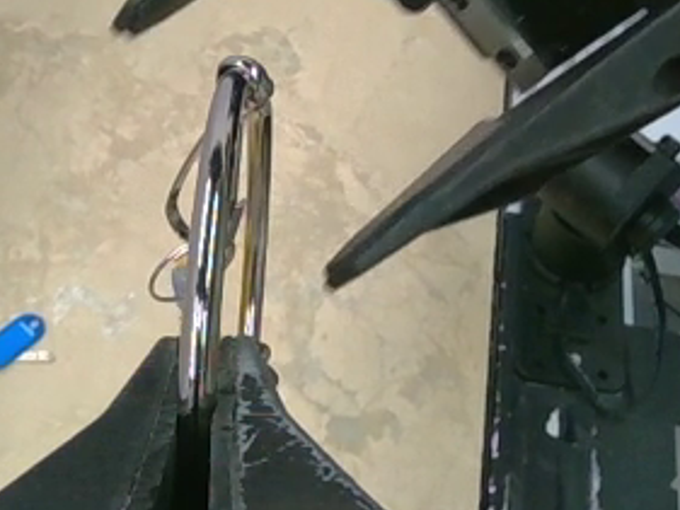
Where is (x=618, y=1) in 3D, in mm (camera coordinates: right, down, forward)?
(62, -57, 214)

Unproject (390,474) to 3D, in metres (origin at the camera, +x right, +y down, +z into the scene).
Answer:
(0.030, 0.134, 0.590)

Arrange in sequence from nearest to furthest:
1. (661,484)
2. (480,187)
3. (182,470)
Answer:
1. (182,470)
2. (480,187)
3. (661,484)

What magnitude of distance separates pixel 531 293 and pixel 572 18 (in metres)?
0.44

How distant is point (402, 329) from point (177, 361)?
0.52 m

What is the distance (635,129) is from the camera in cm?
19.6

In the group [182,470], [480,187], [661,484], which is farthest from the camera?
[661,484]

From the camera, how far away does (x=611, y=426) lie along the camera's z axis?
2.002 feet

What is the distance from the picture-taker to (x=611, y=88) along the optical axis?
0.19m

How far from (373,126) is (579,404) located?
25.6cm

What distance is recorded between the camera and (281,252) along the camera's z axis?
2.180ft

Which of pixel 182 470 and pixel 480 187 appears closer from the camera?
pixel 182 470

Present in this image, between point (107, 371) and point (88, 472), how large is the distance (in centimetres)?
53.5

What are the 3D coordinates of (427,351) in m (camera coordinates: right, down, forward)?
(0.056, 0.063, 0.635)

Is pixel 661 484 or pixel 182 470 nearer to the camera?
pixel 182 470

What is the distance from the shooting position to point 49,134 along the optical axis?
697mm

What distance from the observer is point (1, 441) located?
1.887ft

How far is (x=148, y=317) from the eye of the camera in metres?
0.63

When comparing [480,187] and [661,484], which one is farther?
[661,484]

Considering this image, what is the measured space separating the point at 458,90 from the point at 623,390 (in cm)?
27.0

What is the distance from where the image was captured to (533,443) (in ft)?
1.98

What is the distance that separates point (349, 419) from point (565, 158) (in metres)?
0.43

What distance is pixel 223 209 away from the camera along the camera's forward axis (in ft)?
0.49
